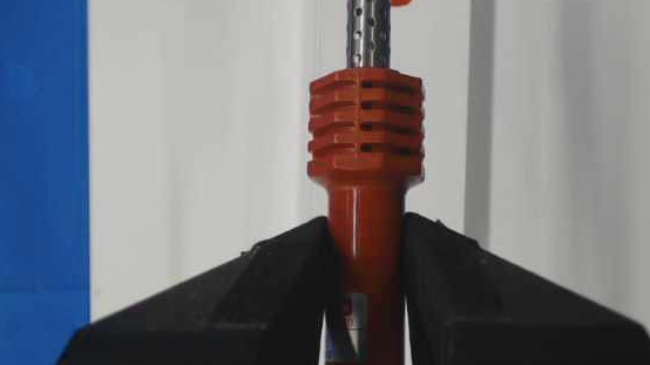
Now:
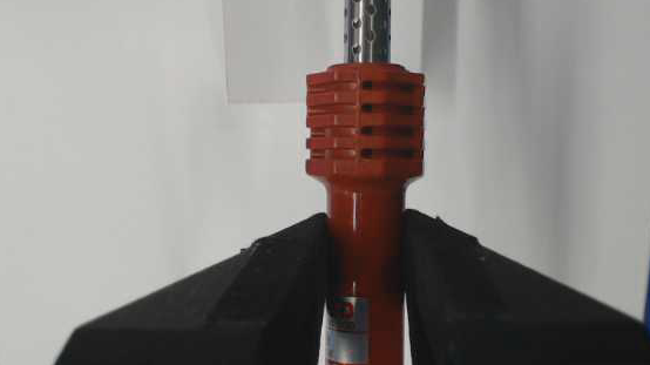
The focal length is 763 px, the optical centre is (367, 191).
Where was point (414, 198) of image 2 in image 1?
hidden
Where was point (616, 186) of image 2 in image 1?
hidden
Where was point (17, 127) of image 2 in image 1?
[145, 265]
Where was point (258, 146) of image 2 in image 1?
hidden
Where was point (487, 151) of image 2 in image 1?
hidden
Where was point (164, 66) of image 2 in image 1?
[267, 221]
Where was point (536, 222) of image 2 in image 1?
hidden
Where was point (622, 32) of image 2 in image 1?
[633, 205]
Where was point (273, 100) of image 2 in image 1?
hidden
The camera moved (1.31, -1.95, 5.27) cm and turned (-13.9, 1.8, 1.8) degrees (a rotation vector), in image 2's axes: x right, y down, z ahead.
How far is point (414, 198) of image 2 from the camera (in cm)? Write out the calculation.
Same point in image 1: hidden, so can't triangulate
Depth ≈ 24.8 cm
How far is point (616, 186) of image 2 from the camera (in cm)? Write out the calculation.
Same point in image 1: hidden, so can't triangulate
Depth ≈ 25.2 cm
